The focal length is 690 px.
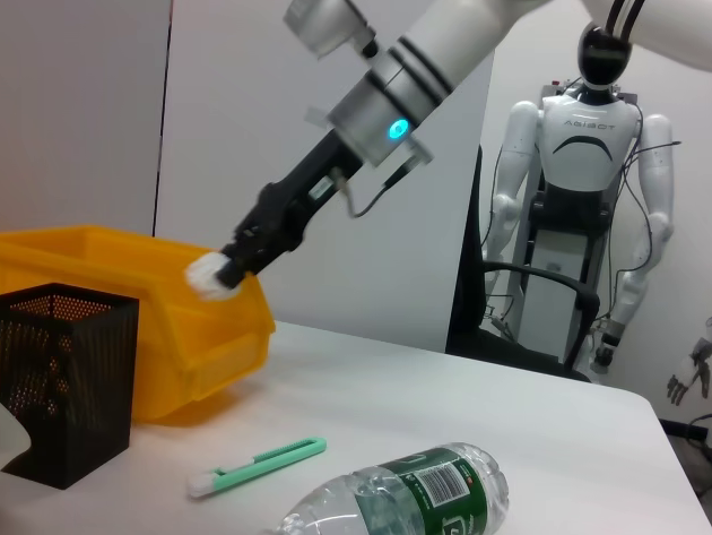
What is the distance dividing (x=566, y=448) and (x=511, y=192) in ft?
5.94

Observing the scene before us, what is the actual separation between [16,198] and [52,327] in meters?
0.29

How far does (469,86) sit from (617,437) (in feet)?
1.41

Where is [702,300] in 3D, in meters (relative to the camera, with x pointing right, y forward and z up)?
(1.262, 2.554, -0.120)

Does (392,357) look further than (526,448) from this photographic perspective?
Yes

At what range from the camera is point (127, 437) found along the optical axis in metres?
0.49

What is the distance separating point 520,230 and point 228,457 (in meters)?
2.15

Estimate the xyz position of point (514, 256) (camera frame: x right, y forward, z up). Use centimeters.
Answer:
(58.9, 256.8, 4.2)

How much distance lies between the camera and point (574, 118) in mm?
2201

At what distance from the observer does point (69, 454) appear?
0.43 meters

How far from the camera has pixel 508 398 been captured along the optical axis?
69.8cm

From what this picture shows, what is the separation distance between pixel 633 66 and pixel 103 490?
247.9 centimetres

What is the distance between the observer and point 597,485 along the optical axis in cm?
53.2

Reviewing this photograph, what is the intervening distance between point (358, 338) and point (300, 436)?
0.30 metres

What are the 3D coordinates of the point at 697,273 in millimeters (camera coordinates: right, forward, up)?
(1240, 2542, -21)

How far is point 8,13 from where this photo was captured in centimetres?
60.7

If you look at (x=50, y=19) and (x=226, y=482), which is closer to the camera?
(x=226, y=482)

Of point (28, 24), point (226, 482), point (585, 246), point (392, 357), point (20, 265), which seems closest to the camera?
point (226, 482)

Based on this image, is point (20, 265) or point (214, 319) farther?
point (214, 319)

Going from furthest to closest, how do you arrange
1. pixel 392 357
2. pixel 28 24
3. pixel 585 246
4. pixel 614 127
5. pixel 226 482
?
pixel 585 246
pixel 614 127
pixel 392 357
pixel 28 24
pixel 226 482

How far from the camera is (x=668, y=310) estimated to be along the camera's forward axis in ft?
8.48

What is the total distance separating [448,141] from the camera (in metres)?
0.84

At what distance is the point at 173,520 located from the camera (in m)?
0.41
